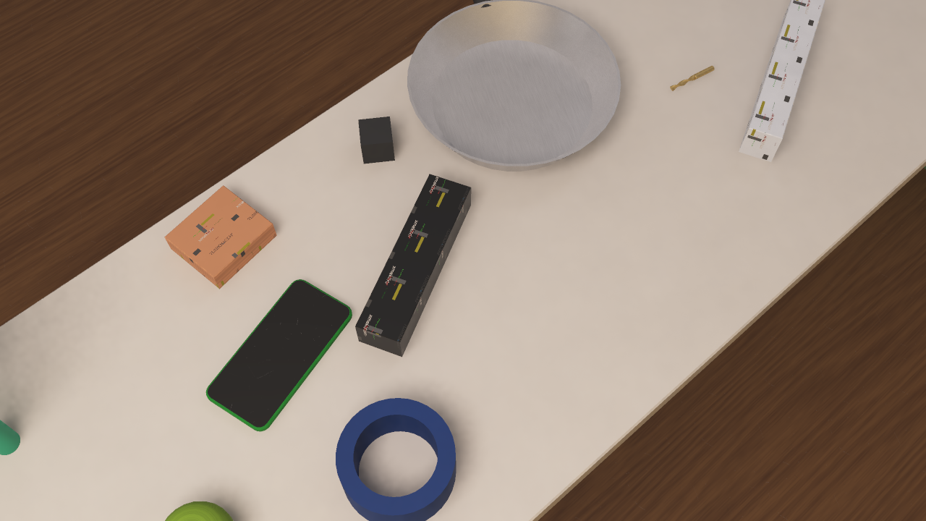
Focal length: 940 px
Distance of the box at column 781, row 79 from the lens? Its depth is about 105.6 centimeters.
Next, the distance between the point at column 827, row 99 and the point at column 451, row 124. It's about 44.1 centimeters.
Find the real distance, not the image one, between the box at column 781, row 79 and the point at column 710, row 345. I'd say 32.5 centimeters.
How much extra depth does the point at column 349, row 85 have over the point at column 827, row 99? Around 103.4 centimeters, I think.
